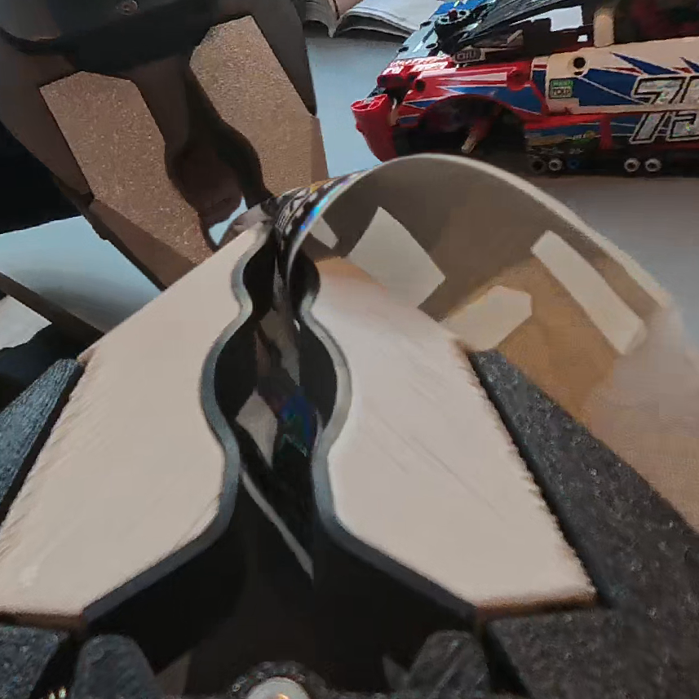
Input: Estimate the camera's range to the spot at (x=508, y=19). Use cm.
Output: approx. 29.2 centimetres
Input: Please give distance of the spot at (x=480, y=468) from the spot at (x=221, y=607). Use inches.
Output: approx. 1.3 inches
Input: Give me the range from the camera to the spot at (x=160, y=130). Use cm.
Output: approx. 17.1 centimetres
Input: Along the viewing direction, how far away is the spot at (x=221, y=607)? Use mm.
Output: approx. 75 millimetres
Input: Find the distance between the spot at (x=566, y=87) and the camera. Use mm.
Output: approx. 290 millimetres
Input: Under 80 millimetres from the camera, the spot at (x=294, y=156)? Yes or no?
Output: no
